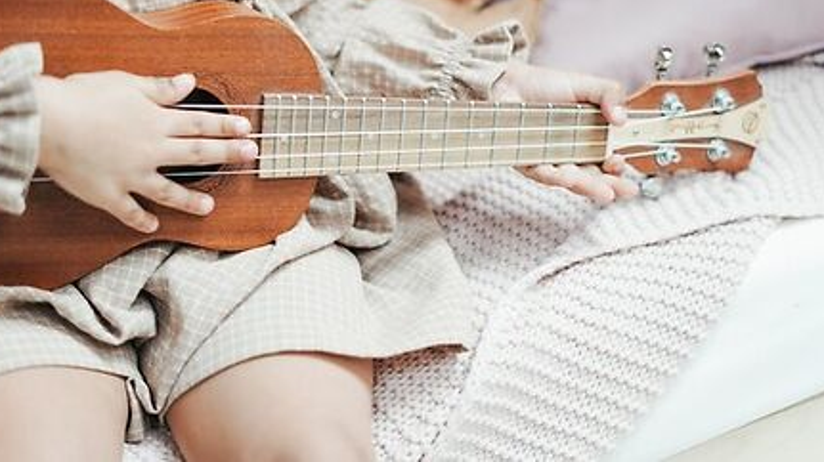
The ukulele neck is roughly 4 cm across.
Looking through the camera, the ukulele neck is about 120 cm away.
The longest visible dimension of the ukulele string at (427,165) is 40 cm.
